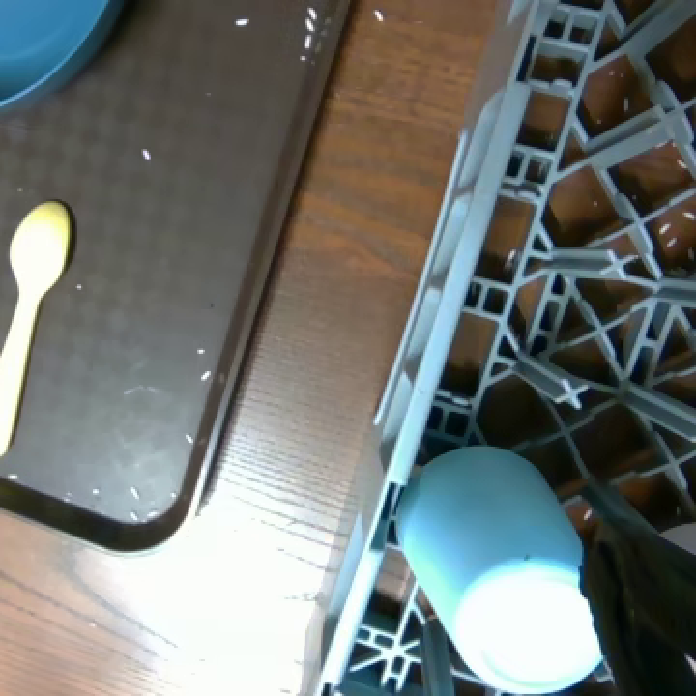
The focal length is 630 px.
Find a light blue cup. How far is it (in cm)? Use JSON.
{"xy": [492, 544], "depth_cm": 23.0}
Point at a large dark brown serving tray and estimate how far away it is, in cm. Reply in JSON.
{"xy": [165, 144], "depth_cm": 34.8}
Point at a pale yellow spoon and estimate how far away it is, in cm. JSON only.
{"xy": [43, 232], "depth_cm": 36.0}
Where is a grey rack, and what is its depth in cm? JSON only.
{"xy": [679, 350], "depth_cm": 30.4}
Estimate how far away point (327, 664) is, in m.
0.266
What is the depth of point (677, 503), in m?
0.317
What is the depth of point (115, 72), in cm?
34.8
